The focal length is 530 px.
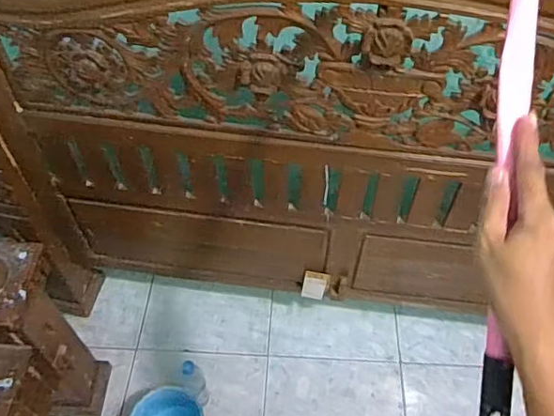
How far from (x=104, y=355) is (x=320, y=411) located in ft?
2.19

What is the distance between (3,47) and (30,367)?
66.4 cm

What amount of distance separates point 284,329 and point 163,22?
106.1 centimetres

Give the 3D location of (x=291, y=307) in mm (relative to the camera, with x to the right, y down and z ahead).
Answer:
(47, 309, 1673)

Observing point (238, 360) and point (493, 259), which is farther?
point (238, 360)

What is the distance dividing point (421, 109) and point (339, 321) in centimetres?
86.5

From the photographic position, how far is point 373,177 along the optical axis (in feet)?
3.56

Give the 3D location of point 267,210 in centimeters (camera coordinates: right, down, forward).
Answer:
(-2.2, 0.5, 121.3)

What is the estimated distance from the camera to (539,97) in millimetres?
851

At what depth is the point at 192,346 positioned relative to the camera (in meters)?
1.68

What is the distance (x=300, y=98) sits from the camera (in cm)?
92.4

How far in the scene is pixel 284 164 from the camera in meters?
1.10

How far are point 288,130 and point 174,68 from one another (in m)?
0.23

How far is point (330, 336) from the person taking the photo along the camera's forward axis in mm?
1599

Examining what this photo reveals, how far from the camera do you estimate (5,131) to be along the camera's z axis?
1149 mm

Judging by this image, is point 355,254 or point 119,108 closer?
point 119,108

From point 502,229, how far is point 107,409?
141.7 centimetres

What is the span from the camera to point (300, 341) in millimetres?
1623

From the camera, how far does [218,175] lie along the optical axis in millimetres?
1146

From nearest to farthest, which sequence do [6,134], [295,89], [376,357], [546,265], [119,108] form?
[546,265]
[295,89]
[119,108]
[6,134]
[376,357]

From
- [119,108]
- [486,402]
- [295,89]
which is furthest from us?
[119,108]

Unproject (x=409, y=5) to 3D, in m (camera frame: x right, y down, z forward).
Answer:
(0.197, -0.300, 0.759)
